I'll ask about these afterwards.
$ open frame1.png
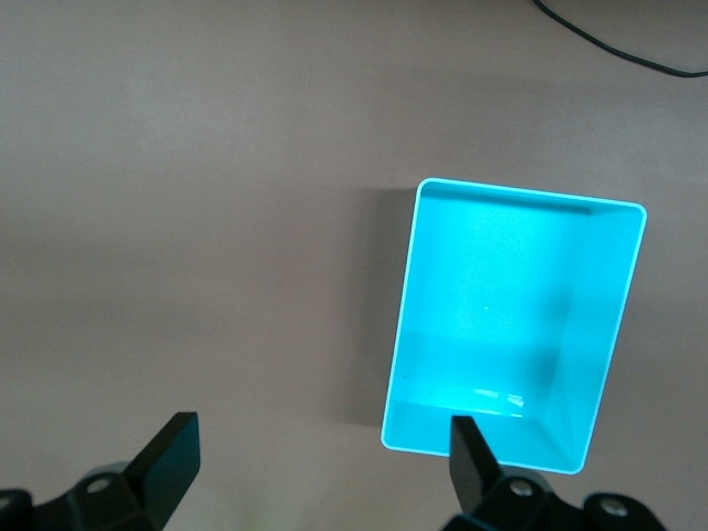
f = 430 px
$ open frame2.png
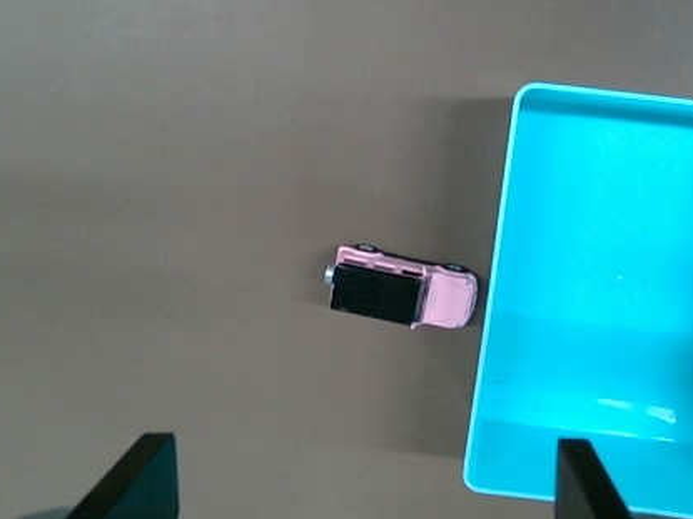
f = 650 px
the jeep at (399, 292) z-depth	51.2 cm
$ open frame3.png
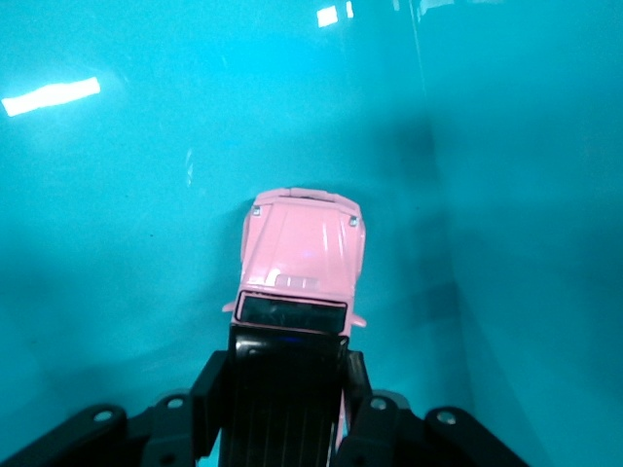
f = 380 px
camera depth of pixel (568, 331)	15.0 cm
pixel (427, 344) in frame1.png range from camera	55.8 cm
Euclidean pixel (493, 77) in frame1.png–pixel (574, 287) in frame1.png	27.2 cm
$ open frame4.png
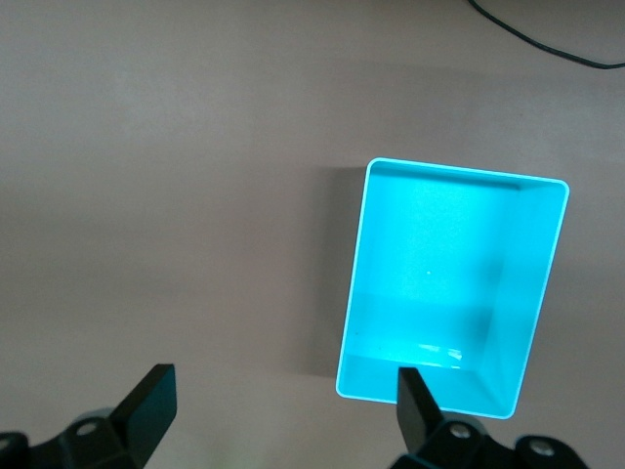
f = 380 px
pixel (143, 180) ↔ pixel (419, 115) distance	40.4 cm
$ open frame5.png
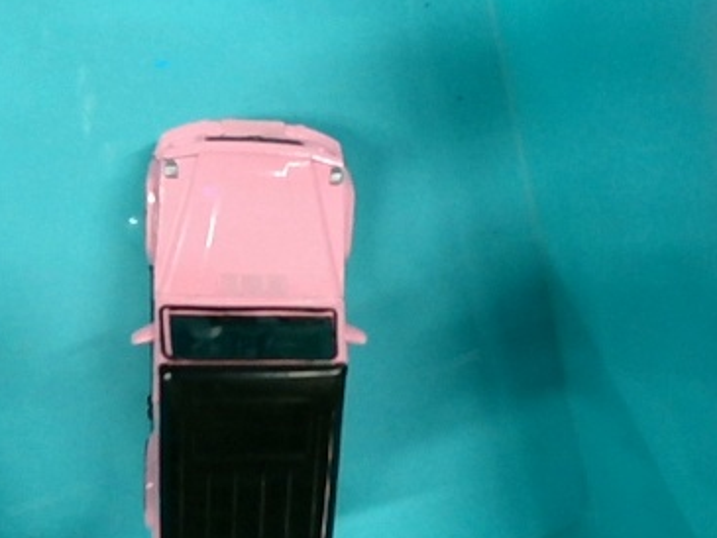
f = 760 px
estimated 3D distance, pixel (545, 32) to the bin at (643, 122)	4.1 cm
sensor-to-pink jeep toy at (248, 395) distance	17.2 cm
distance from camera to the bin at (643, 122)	16.2 cm
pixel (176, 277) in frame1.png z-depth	56.7 cm
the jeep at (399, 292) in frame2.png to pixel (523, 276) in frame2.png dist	11.2 cm
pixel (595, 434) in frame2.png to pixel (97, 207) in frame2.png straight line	48.1 cm
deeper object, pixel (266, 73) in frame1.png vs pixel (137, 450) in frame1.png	Pixel (137, 450) in frame1.png
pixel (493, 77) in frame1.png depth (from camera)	50.1 cm
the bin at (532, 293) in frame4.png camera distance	45.6 cm
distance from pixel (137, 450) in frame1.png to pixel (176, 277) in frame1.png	26.9 cm
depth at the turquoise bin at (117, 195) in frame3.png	16.5 cm
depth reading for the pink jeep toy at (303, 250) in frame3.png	15.2 cm
